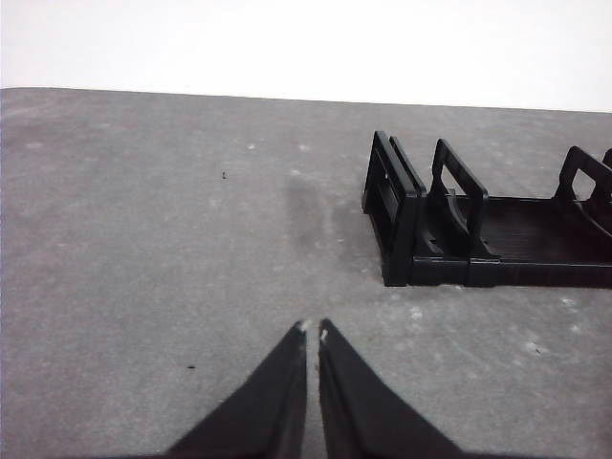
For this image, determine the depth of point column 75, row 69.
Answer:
Approximately 26.0 in
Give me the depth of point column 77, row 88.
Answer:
Approximately 26.4 in
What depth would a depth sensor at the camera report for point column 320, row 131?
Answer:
Approximately 23.4 in
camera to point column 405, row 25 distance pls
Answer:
Approximately 26.4 in
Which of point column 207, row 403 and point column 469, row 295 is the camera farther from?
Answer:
Point column 469, row 295
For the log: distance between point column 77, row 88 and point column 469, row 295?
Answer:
Approximately 25.5 in
